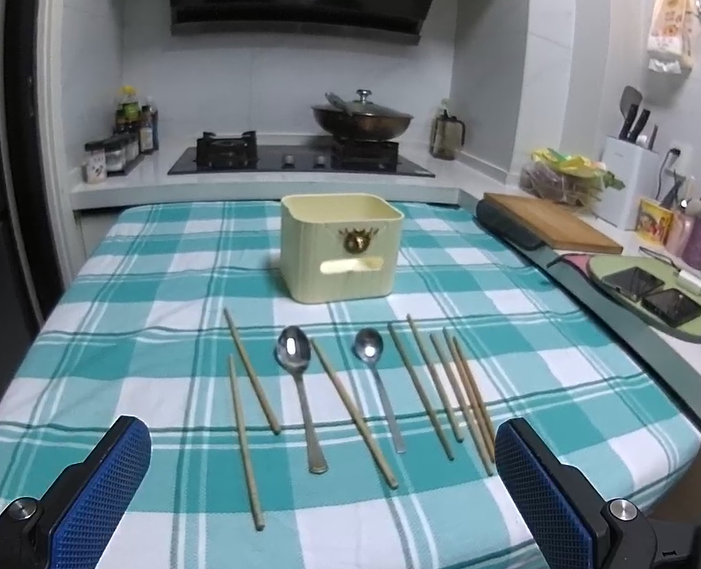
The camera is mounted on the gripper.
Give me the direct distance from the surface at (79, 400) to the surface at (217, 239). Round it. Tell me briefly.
About 0.5 metres, straight-line.

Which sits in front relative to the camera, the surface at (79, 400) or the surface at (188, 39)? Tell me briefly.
The surface at (79, 400), I think.

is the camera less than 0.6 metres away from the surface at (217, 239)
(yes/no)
No

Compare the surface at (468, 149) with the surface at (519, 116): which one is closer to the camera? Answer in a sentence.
The closer one is the surface at (519, 116).

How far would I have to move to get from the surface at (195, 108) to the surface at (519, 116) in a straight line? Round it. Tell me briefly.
~1.1 metres

